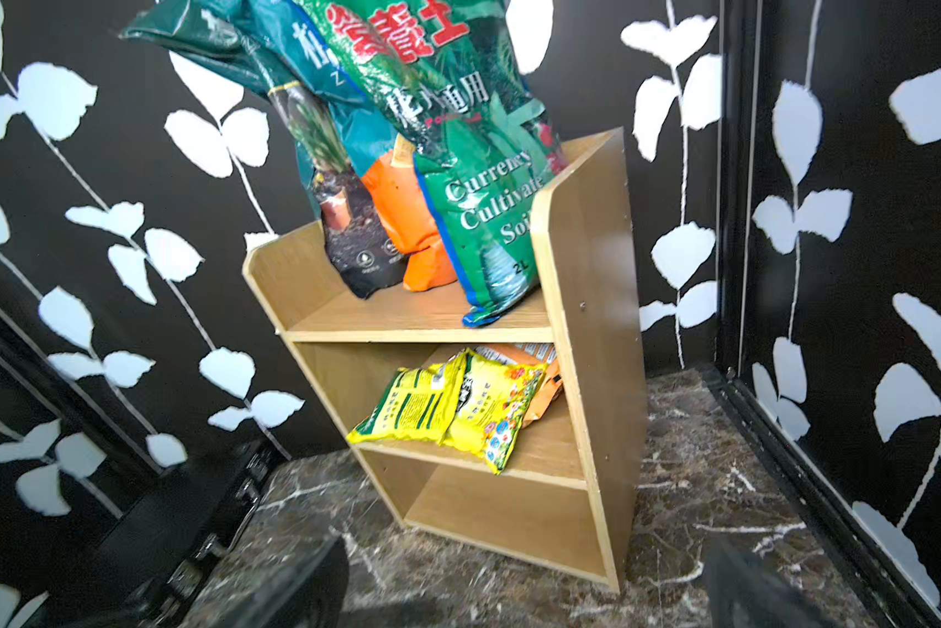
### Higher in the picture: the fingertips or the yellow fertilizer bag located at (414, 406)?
The yellow fertilizer bag located at (414, 406).

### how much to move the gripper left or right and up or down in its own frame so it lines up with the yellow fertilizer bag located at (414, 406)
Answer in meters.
Left: 0.123 m, down: 0.162 m.

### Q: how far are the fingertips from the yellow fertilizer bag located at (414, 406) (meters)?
Roughly 0.350 m.

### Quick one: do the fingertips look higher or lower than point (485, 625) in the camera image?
Higher.

